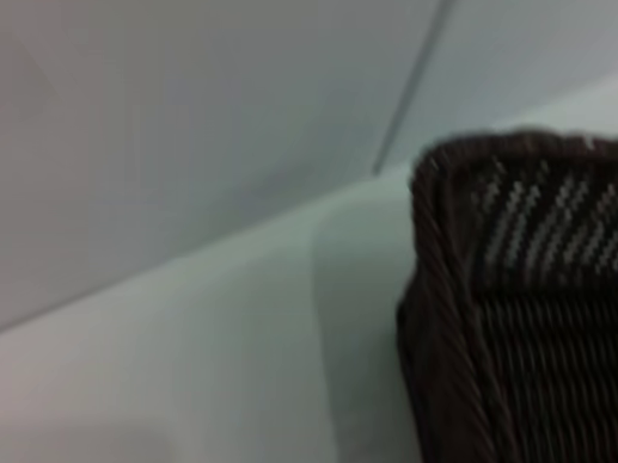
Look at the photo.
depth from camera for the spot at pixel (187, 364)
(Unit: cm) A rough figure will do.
Looks like 44 cm.

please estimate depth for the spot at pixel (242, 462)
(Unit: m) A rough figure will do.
That's 0.41 m.

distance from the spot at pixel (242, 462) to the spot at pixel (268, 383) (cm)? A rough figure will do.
Roughly 5 cm in a straight line.

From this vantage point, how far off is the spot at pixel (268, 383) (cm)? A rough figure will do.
Looks like 44 cm.

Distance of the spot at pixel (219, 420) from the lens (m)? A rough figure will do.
I'd estimate 0.42 m.

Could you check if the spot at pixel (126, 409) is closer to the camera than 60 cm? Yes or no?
yes

